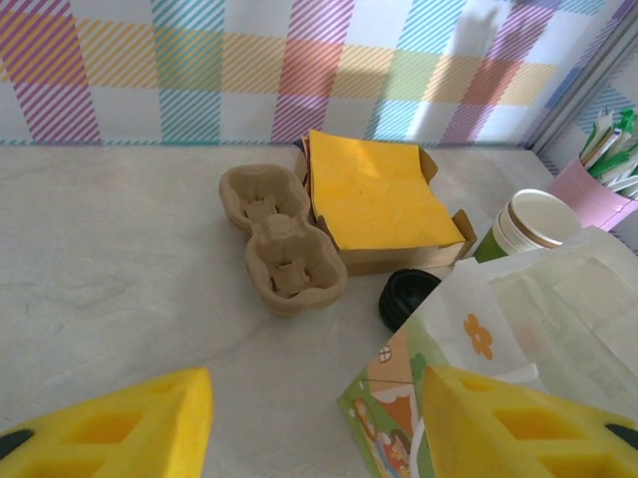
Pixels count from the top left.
Prompt: Can you tell how far pixel column 40, row 117 is from the camera, in cm? Roughly is fine. Tell me briefly.
Response: Estimated at 53 centimetres.

Prompt: Tell me the distance from the viewpoint to pixel column 449, row 321. Give it in cm. Roughly is fine. Answer in a sentence.
Response: It's 24 centimetres away.

Prompt: Tell which is farther away: pixel column 210, row 291 or pixel column 340, row 82. Answer in a sentence.
Response: It's pixel column 340, row 82.

